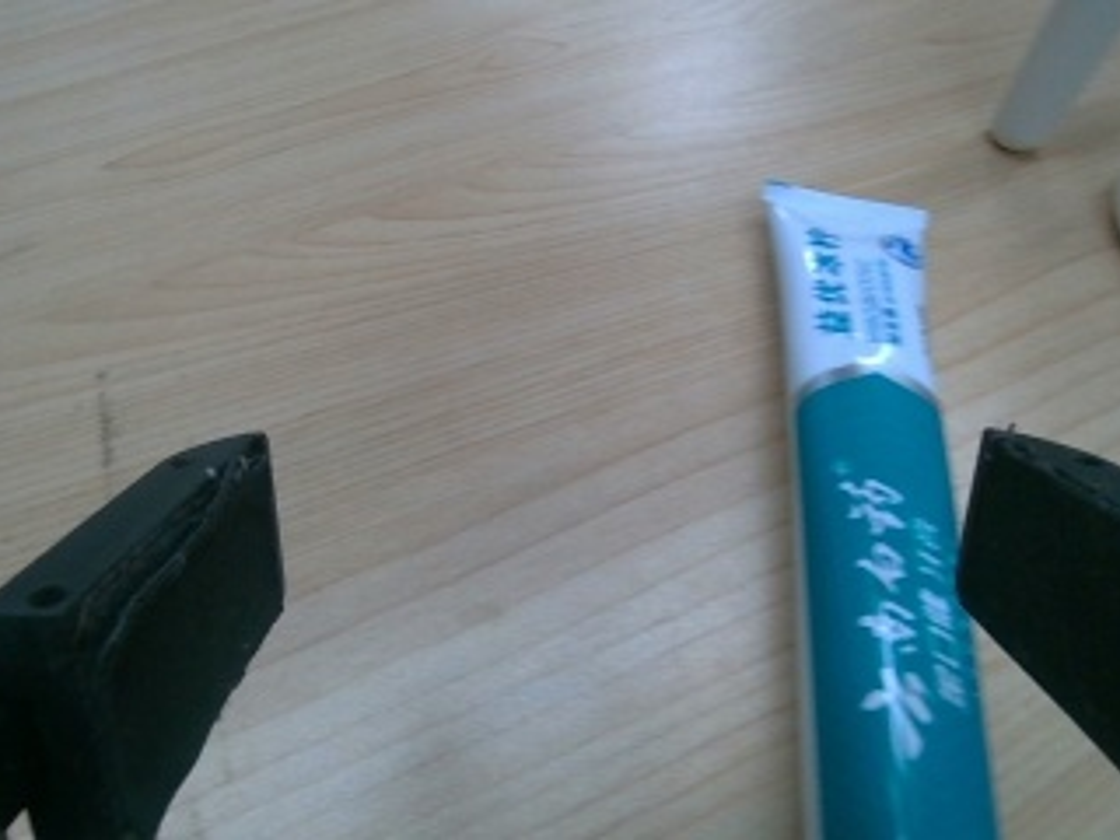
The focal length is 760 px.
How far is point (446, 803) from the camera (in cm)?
14.7
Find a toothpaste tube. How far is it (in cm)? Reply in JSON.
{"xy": [894, 719], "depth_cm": 12.9}
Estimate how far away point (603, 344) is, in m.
0.200
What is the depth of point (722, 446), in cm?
18.5
